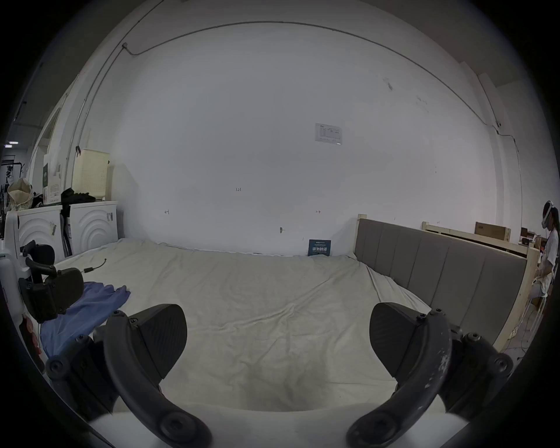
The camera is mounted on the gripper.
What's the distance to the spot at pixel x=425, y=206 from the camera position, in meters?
1.25 m

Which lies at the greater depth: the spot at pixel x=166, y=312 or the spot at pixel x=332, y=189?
the spot at pixel x=332, y=189

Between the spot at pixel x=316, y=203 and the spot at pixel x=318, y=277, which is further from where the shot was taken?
the spot at pixel x=316, y=203

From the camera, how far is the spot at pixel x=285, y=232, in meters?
1.25 m

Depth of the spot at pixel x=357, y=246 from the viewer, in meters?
1.14 m

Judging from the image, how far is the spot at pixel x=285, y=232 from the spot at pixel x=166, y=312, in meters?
1.19 m

